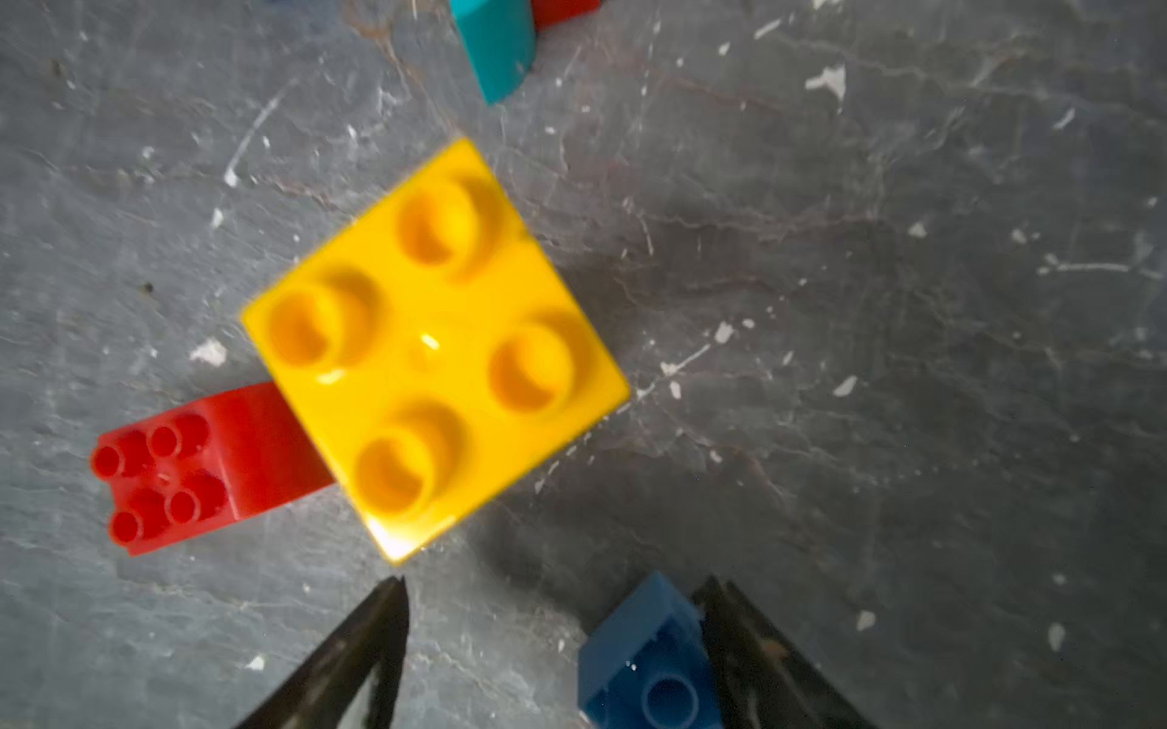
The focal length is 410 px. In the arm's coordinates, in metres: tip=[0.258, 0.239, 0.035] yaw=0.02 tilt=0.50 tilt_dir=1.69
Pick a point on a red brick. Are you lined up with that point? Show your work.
Red brick: pixel (190, 474)
Where the gripper would land: (568, 555)
Gap right in the image ≈ -0.098 m
Gap up in the image ≈ 0.023 m
Image right, in the arm's axes = (cos(yaw), sin(yaw)) = (cos(0.02), sin(0.02)) = (1.000, 0.020)
Image up, in the arm's axes = (-sin(yaw), cos(yaw)) = (-0.020, 1.000)
Move = gap right · image right + gap up · image up = -0.098 · (1.000, 0.020) + 0.023 · (-0.020, 1.000) = (-0.098, 0.021) m
Goal = tip + move = (0.258, 0.239) + (-0.098, 0.021) = (0.160, 0.260) m
Length of the move = √((-0.098)² + 0.021²) = 0.100 m
Lined up (within 0.02 m)? 0.100 ≥ 0.02, so no
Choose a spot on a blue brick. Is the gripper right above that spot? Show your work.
Blue brick: pixel (638, 663)
Where the gripper would land: (568, 555)
Gap right in the image ≈ 0.018 m
Gap up in the image ≈ -0.014 m
Image right, in the arm's axes = (cos(yaw), sin(yaw)) = (cos(0.02), sin(0.02)) = (1.000, 0.020)
Image up, in the arm's axes = (-sin(yaw), cos(yaw)) = (-0.020, 1.000)
Move = gap right · image right + gap up · image up = 0.018 · (1.000, 0.020) + (-0.014) · (-0.020, 1.000) = (0.018, -0.014) m
Goal = tip + move = (0.258, 0.239) + (0.018, -0.014) = (0.276, 0.225) m
Length of the move = √(0.018² + (-0.014)²) = 0.023 m
Lined up (within 0.02 m)? 0.023 ≥ 0.02, so no
